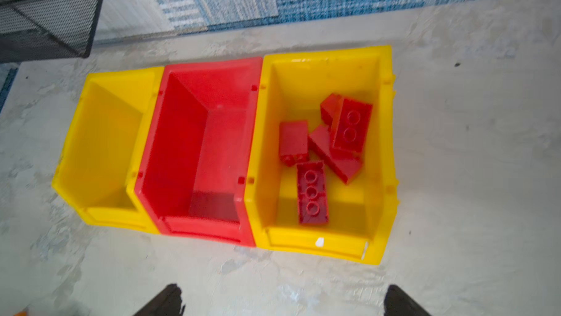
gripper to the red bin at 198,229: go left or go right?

Left for the red bin at 198,229.

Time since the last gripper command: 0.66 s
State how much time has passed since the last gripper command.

It has been 0.66 s since the last gripper command.

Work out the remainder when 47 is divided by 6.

The remainder is 5.

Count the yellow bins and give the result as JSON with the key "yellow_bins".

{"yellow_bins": 2}

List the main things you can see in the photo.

There are yellow and red plastic bins, some red toy bricks, and part of a black mesh container on a grey surface.

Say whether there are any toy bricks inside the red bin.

No, the red bin has no toy bricks in it.

